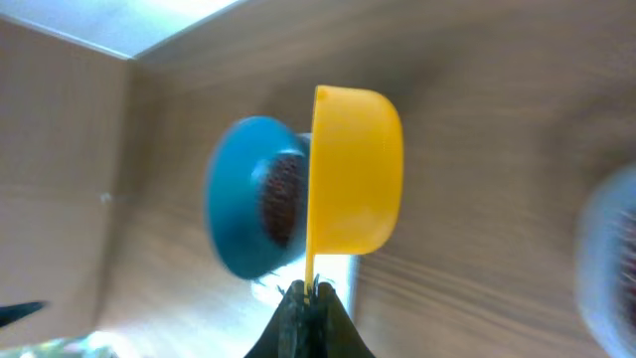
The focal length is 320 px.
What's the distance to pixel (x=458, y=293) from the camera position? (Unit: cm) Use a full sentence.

The range from the camera to pixel (x=458, y=293) is 28.3 centimetres.

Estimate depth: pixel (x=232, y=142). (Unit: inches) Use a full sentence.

The range from the camera to pixel (x=232, y=142) is 14.8 inches.

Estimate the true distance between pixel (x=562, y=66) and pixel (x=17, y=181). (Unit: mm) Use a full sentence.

The estimated distance from pixel (x=17, y=181) to pixel (x=562, y=66) is 1104 millimetres.

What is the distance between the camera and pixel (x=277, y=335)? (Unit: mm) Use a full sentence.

Seen from the camera, pixel (x=277, y=335) lies at a depth of 62 millimetres.

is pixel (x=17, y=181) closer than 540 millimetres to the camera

nope

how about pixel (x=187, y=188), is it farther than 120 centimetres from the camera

nope

